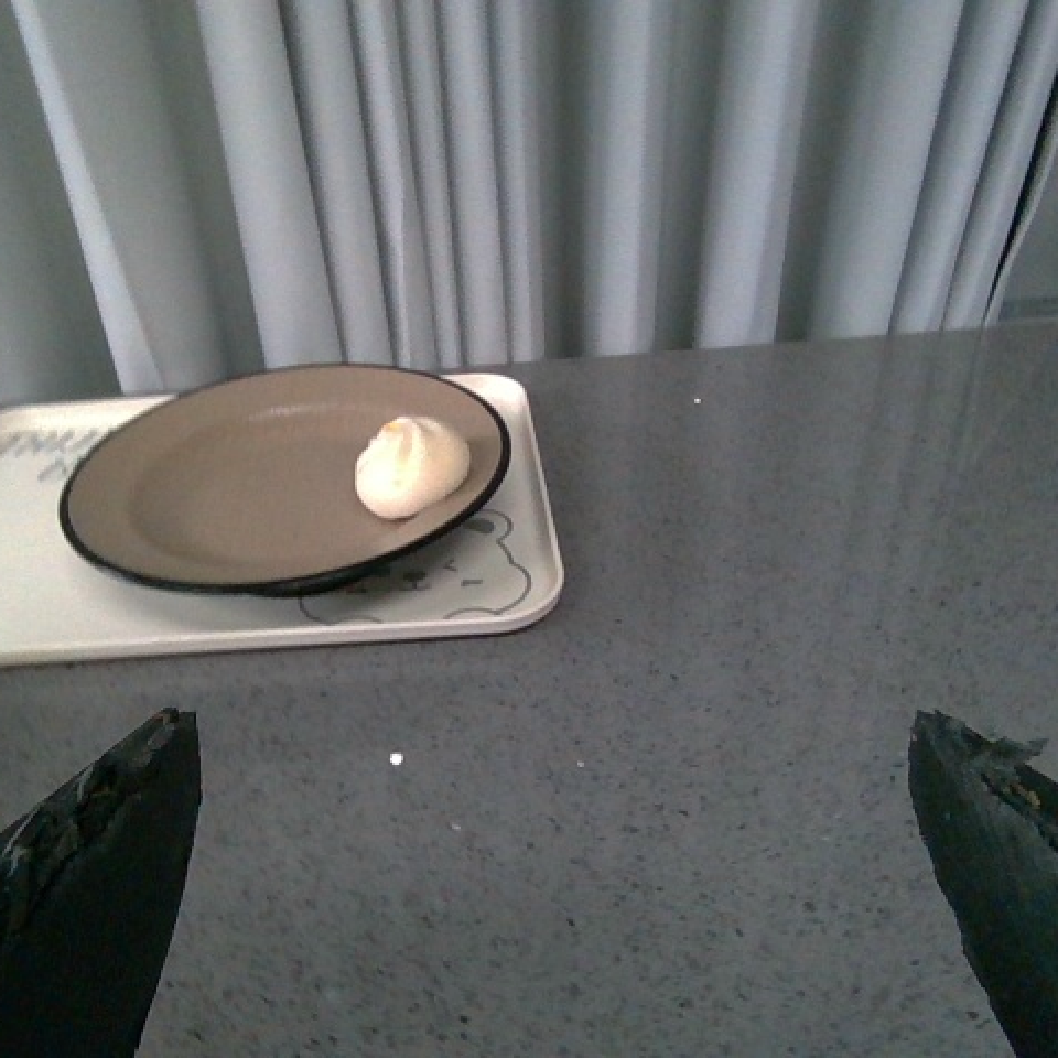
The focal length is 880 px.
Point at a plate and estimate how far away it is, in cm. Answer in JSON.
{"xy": [223, 490], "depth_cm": 50.2}
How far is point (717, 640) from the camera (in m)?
0.392
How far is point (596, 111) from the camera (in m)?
0.577
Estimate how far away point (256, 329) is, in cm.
66.8
